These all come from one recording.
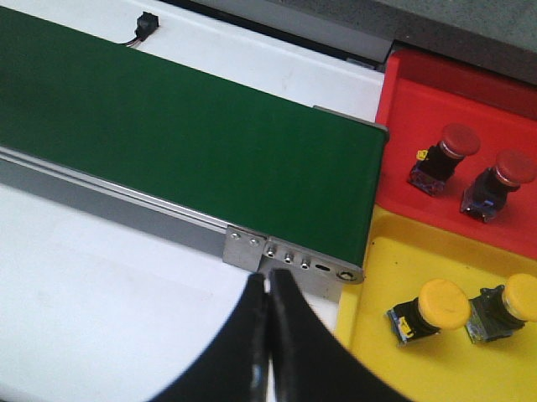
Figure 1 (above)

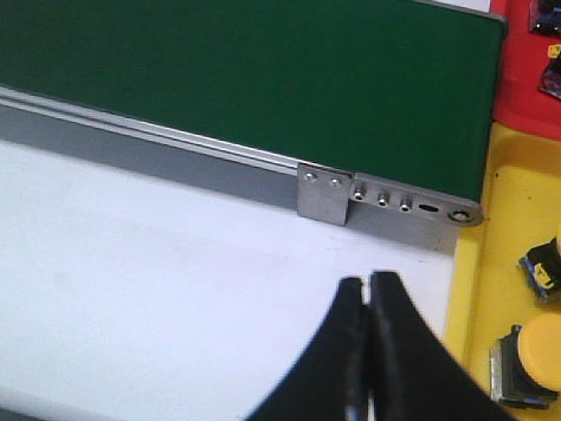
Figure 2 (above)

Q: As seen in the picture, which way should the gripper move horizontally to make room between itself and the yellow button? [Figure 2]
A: Left.
